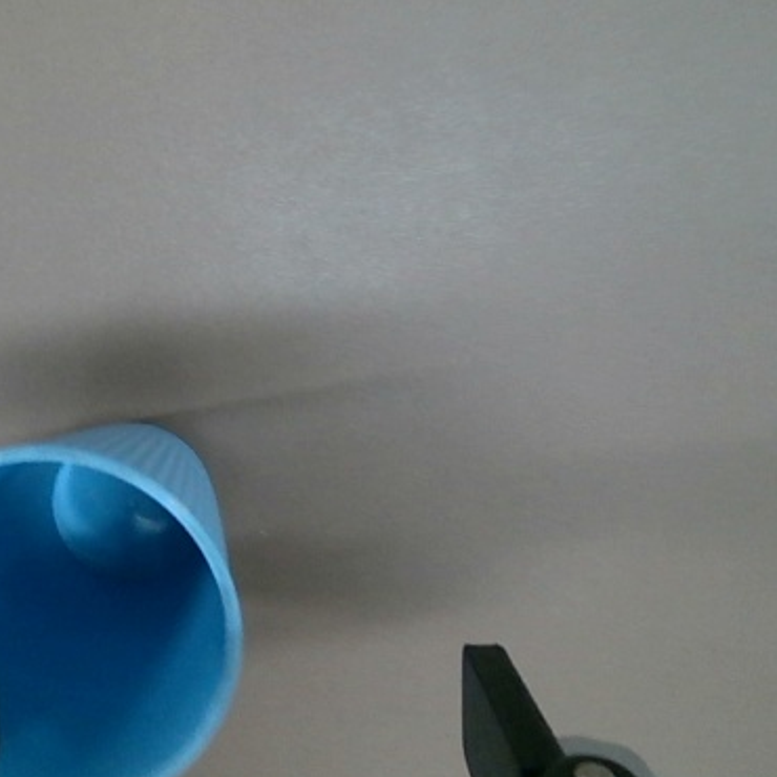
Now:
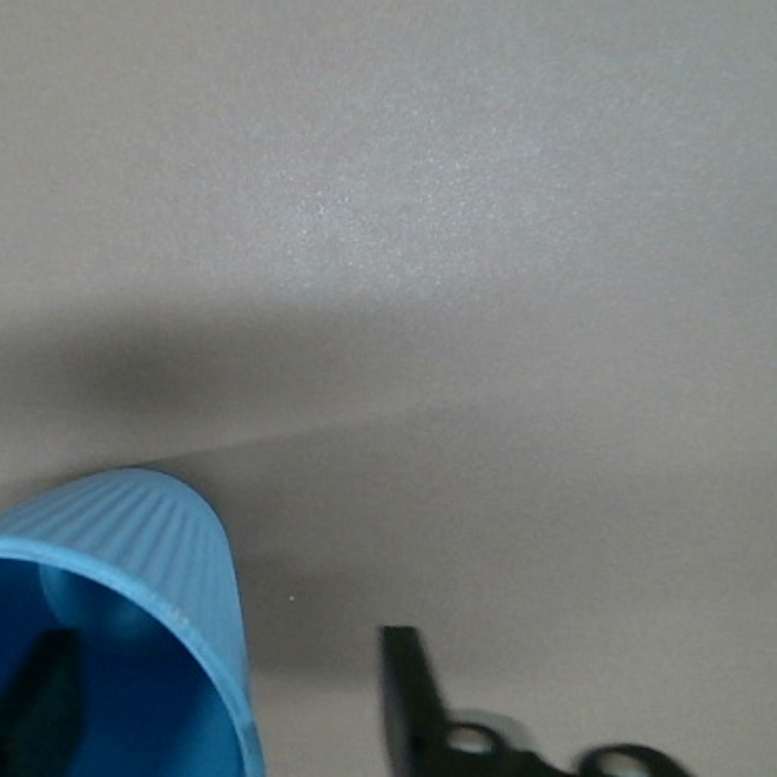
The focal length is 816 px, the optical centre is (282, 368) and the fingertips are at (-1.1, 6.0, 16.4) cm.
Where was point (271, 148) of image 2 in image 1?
[254, 159]
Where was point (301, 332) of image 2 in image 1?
[277, 314]
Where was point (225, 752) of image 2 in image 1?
[210, 640]
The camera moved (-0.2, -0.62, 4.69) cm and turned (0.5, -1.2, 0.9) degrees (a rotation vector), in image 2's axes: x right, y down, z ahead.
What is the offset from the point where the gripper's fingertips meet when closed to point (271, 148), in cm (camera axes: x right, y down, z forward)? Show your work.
In image 1: (254, 159)
Lens distortion: small
Without the rotation = (254, 159) rotated by (-0.5, 1.2, -0.9) degrees = (268, 167)
Disparity in y = 167 − 148 = 19 px
Pixels from centre = 167 − 368 = -201 px
Depth = (focal length × move down − pixels from centre × move ahead) / disparity = (816 × (-0.62) − (-201) × 4.69) / 19 = (-505.92 − (-942.69)) / 19 = 436.77 / 19 = 23.0 cm
Right of the camera = (x − centre x) × depth / focal length = (271 − 282) × 23.0 / 816 = -0.3 cm
Down from the camera = (y − centre y) × depth / focal length = (148 − 368) × 23.0 / 816 = -6.2 cm
From the fingertips = (right, down, depth) − fingertips = (-0.3, -6.2, 23.0) − (-1.1, 6.0, 16.4) = (0.8, -12.2, 6.6) cm
If I closed now, would that point be between the fingertips? no
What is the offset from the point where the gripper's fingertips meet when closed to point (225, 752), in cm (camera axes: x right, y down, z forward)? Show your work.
In image 1: (210, 640)
Lens distortion: small
Without the rotation = (210, 640) rotated by (-0.5, 1.2, -0.9) degrees = (231, 648)
Disparity in y = 648 − 752 = -104 px
Pixels from centre = 648 − 368 = 280 px
Depth = (focal length × move down − pixels from centre × move ahead) / disparity = (816 × (-0.62) − 280 × 4.69) / (-104) = (-505.92 − 1313.2) / (-104) = -1819.12 / (-104) = 17.5 cm
Right of the camera = (x − centre x) × depth / focal length = (225 − 282) × 17.5 / 816 = -1.2 cm
Down from the camera = (y − centre y) × depth / focal length = (752 − 368) × 17.5 / 816 = 8.2 cm
From the fingertips = (right, down, depth) − fingertips = (-1.2, 8.2, 17.5) − (-1.1, 6.0, 16.4) = (-0.1, 2.2, 1.1) cm
If I closed now, would that point be between the fingertips? no
